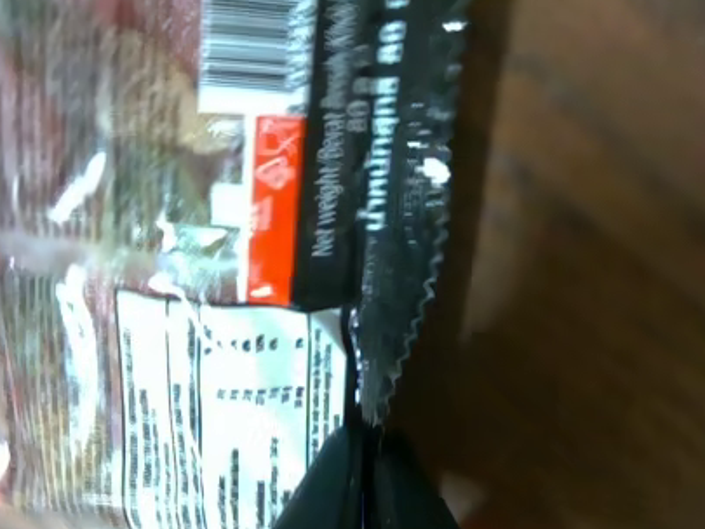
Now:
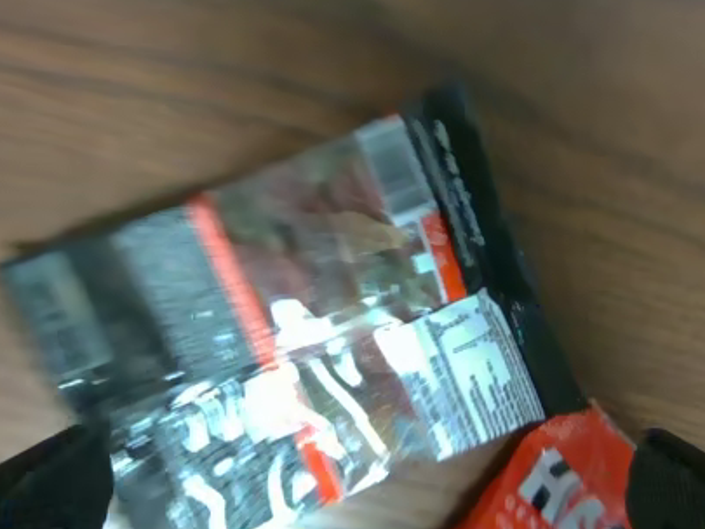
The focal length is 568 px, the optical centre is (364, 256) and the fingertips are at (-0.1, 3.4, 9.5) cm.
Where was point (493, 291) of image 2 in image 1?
[348, 326]
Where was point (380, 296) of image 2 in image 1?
[134, 228]
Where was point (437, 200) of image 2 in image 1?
[311, 96]
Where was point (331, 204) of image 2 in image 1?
[122, 6]
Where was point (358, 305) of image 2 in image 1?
[99, 223]
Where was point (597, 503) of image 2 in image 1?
out of view
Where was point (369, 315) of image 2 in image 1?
[115, 254]
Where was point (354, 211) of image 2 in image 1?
[149, 39]
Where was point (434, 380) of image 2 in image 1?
[165, 423]
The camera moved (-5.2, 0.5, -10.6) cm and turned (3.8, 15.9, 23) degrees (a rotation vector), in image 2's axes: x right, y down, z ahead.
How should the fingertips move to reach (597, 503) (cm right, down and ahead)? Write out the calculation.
In image 1: out of view, so can't triangulate
Depth by eye ≈ 19.6 cm
Right of the camera = (x - centre x) × depth / focal length = (597 - 364) × 19.6 / 568 = 8.0 cm
Down from the camera = (y - centre y) × depth / focal length = (503 - 256) × 19.6 / 568 = 8.5 cm
From the fingertips = (right, down, depth) - fingertips = (8.0, 8.5, 19.6) - (-0.1, 3.4, 9.5) = (8.1, 5.1, 10.1) cm
Between the fingers? no
